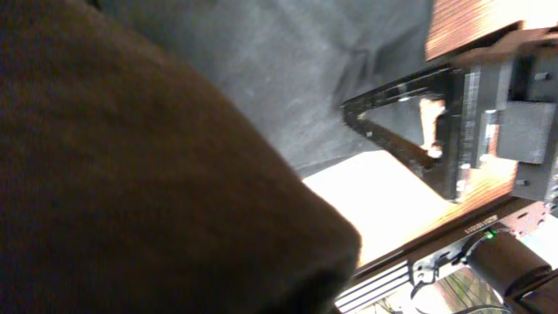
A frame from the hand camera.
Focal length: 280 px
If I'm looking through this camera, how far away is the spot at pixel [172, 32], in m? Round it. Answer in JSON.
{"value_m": 0.17}
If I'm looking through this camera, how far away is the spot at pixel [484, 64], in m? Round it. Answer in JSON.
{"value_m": 0.10}
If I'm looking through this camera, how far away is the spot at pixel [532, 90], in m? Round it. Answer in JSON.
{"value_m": 0.11}
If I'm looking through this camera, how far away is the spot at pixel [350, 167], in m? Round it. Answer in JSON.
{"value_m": 0.27}
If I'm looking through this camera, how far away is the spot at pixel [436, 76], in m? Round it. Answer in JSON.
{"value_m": 0.12}
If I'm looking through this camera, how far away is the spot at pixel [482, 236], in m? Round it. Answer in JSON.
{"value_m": 0.34}
